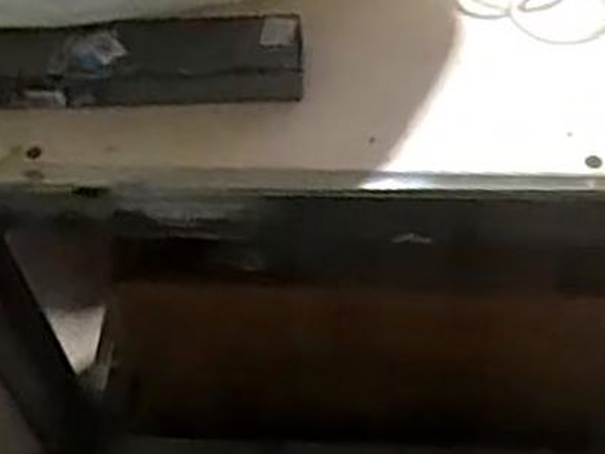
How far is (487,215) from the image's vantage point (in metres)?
0.629

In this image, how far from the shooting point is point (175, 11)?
2.126ft

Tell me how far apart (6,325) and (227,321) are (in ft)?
0.695

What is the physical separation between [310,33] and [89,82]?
0.140 metres

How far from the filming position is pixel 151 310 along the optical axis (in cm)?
92.8

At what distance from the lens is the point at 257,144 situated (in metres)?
0.623

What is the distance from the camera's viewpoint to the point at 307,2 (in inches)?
26.73

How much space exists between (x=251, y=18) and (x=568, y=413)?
534 millimetres

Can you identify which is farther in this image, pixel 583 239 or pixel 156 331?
pixel 156 331

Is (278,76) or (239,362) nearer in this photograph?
(278,76)

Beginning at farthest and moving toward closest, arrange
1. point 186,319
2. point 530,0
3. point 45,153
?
point 186,319 → point 530,0 → point 45,153

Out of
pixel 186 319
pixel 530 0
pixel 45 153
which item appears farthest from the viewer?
pixel 186 319

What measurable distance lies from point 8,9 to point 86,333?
0.710 metres

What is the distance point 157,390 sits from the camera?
3.276 feet

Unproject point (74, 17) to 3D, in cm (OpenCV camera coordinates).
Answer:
(-13.9, -12.8, 64.4)

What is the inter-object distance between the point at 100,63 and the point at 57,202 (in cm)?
8.9

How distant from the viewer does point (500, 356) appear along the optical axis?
95.1 cm

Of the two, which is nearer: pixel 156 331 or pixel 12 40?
pixel 12 40

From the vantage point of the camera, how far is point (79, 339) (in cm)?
130.4

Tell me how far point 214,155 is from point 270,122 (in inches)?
1.70

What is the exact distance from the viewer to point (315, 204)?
637 mm

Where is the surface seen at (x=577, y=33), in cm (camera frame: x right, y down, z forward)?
(18.0, -12.7, 69.1)

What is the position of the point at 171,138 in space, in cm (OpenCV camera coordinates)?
(-7.8, -5.2, 62.7)
